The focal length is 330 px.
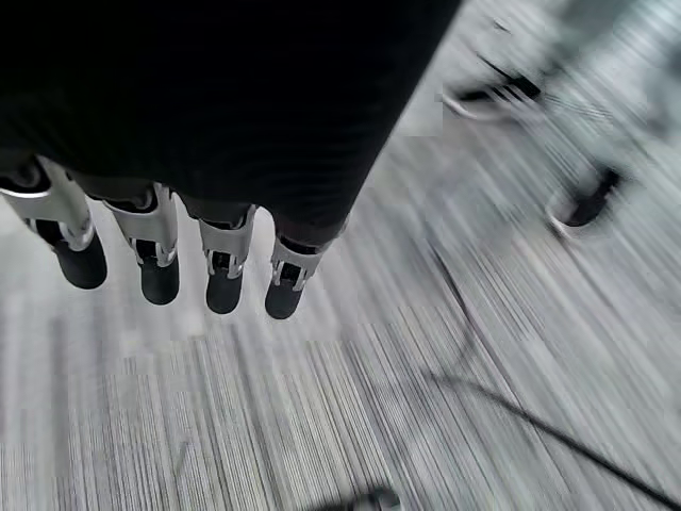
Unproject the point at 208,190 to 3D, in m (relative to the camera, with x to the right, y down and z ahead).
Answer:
(-0.022, -0.016, 0.065)

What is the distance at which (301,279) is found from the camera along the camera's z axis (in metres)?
0.13

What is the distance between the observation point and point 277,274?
5.00 inches

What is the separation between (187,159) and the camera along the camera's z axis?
0.187 feet

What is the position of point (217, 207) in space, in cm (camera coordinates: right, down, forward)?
(-3.2, -1.9, 10.1)

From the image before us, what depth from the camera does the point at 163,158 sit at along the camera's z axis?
5.7 cm

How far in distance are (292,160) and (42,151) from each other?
0.04m

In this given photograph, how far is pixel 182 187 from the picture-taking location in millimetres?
65

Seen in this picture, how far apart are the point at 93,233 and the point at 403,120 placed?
35.30 inches

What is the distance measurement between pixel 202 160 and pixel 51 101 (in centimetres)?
2.1

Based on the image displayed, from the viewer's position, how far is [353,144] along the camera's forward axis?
57mm

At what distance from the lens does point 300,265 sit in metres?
0.12

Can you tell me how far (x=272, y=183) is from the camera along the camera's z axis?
6.4 centimetres

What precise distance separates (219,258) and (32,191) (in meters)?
0.07

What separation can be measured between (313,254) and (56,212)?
91 mm

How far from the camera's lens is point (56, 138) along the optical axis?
5.0 centimetres

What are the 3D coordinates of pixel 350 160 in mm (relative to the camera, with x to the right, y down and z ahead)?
(5, -20, 61)

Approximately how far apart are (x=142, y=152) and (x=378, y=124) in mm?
39
